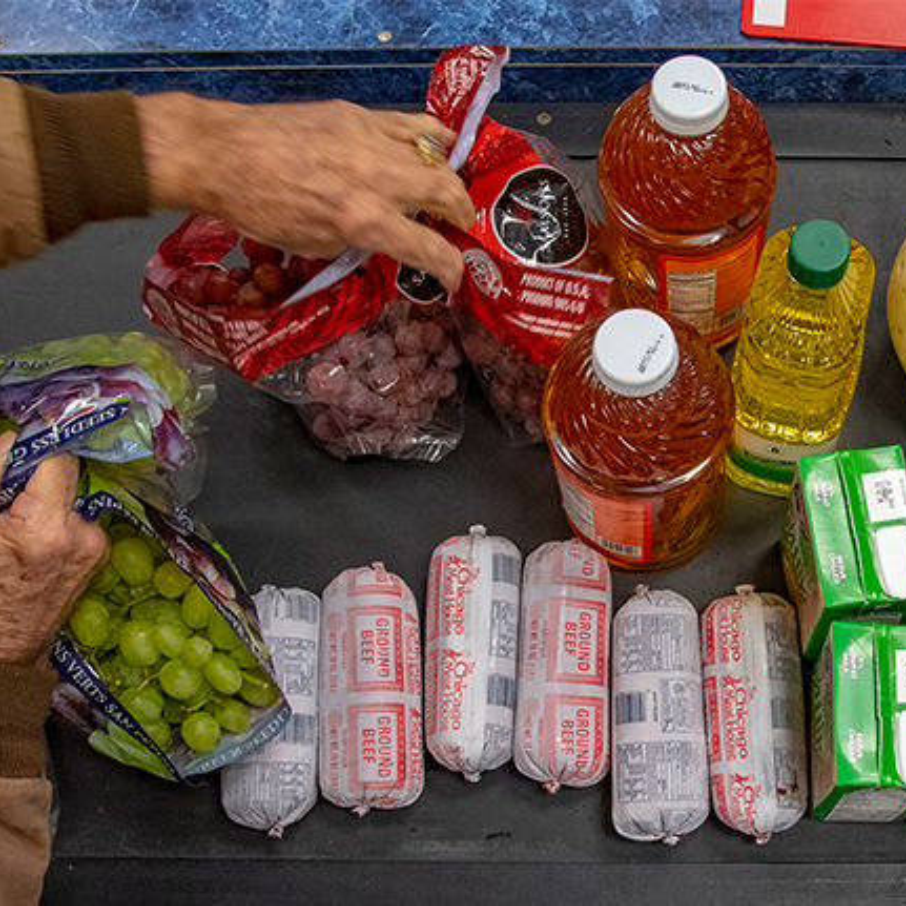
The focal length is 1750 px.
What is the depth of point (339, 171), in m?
1.01
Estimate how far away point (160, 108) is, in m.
1.01
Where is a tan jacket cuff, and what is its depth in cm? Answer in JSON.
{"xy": [87, 158], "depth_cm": 99.6}
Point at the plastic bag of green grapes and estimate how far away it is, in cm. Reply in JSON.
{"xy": [165, 646], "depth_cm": 111.3}
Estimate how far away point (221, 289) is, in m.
1.16
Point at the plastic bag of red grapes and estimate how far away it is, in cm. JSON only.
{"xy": [518, 242], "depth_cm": 113.4}
